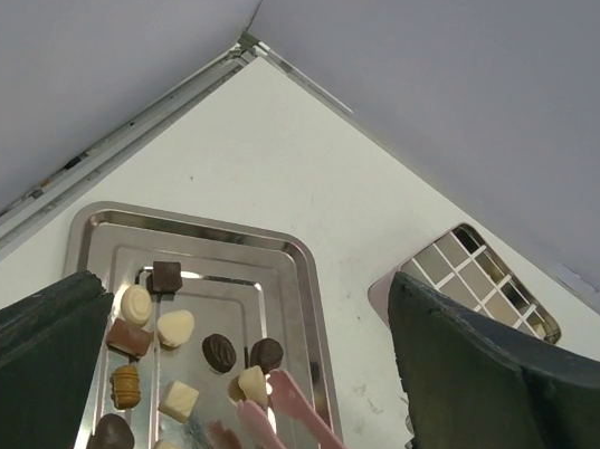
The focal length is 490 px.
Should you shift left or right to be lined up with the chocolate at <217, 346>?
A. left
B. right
A.
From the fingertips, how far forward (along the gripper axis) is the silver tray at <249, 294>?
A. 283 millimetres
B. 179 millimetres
B.
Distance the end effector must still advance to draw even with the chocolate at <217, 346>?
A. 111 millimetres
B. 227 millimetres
A.
